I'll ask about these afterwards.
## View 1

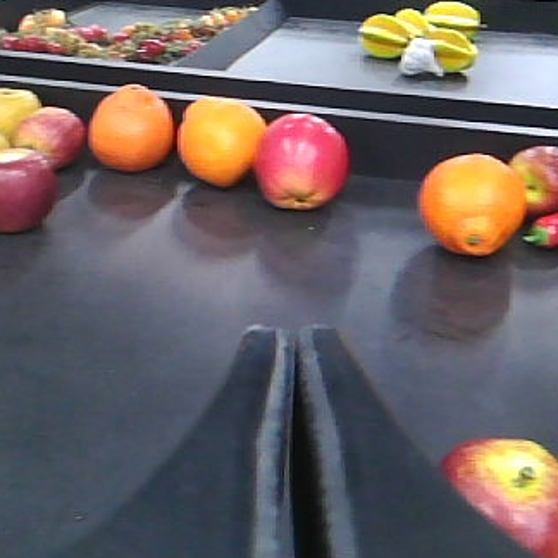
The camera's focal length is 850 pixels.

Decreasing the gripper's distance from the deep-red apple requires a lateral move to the right.
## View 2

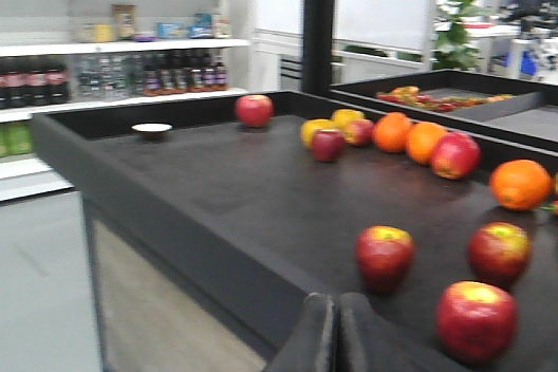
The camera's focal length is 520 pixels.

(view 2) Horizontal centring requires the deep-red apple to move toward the left.
